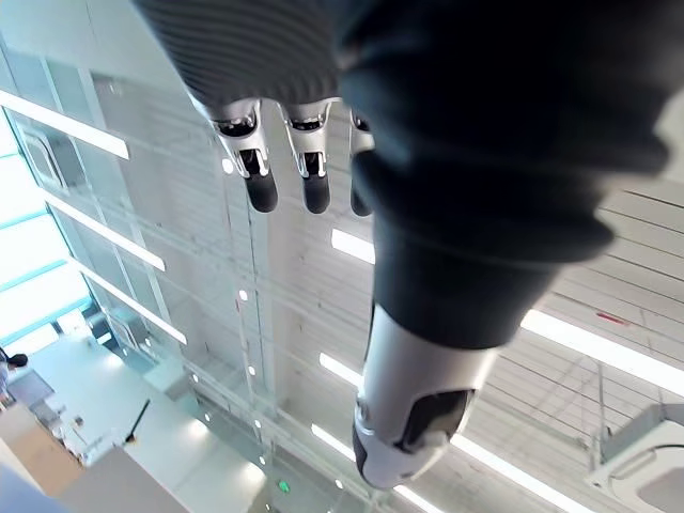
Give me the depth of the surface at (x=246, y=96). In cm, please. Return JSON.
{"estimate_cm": 6.6}
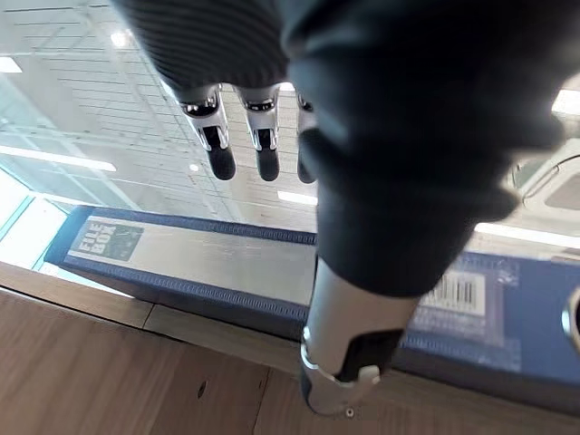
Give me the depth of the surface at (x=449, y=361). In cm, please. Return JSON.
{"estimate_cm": 10.6}
